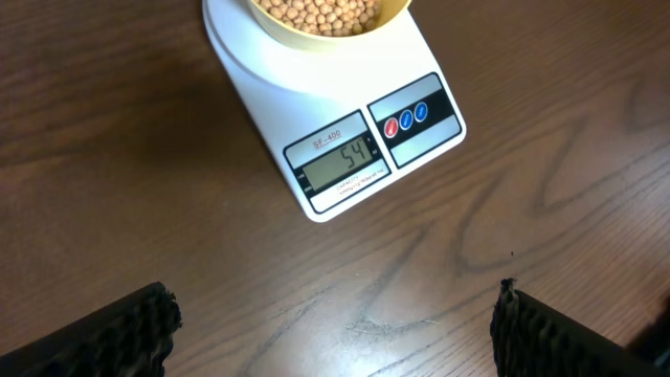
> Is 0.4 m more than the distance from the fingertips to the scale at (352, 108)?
Yes.
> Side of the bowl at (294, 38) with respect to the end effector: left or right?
Left.
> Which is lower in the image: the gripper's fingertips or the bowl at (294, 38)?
The gripper's fingertips.
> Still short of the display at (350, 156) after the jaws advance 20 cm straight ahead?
No.
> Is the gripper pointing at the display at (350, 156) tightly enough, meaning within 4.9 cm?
Yes.
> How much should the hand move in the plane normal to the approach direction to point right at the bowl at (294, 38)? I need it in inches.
Left: 1.0 in, up: 2.5 in.
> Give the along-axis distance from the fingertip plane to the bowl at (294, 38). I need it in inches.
About 5.6 in.
